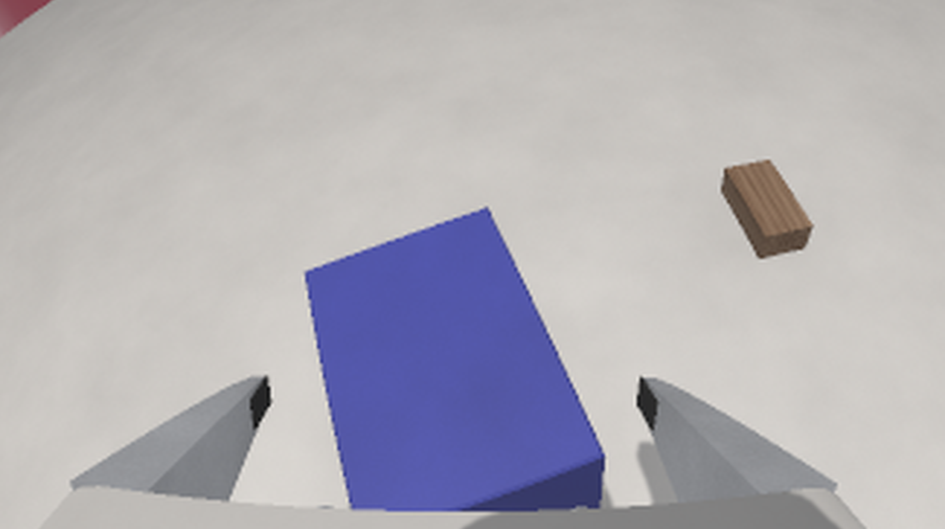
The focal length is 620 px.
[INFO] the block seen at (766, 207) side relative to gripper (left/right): right
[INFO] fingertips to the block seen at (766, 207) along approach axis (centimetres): 10
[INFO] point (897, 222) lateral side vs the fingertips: right
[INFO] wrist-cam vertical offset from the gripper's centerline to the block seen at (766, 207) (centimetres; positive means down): -3
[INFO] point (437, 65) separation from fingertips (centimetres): 28
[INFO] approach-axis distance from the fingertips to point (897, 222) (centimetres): 10
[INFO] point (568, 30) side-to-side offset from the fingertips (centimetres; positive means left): -7
